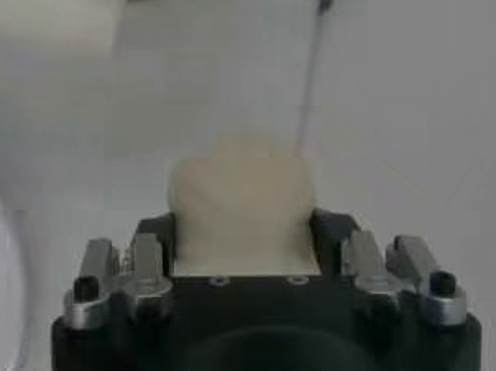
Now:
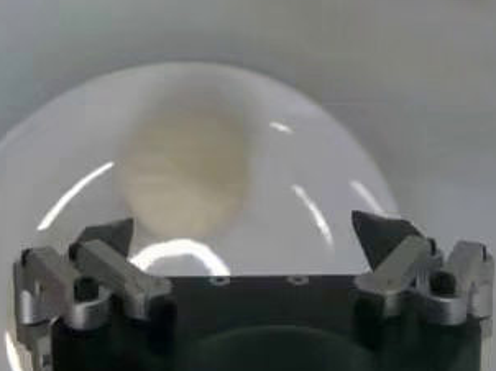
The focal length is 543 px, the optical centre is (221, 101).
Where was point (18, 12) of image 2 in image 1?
out of view
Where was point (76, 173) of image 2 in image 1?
out of view
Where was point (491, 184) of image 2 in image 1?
[124, 183]
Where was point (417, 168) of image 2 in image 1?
[47, 172]
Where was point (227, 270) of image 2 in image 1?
out of view
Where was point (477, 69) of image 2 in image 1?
[107, 82]
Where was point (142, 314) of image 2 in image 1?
on the gripper
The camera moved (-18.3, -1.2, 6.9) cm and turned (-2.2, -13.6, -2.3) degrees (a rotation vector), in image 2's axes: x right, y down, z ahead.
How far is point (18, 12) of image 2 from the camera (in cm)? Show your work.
Match in image 1: out of view, so can't triangulate
Depth ≈ 33.6 cm
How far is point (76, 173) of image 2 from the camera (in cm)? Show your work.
Match in image 1: out of view, so can't triangulate
Depth ≈ 33.3 cm
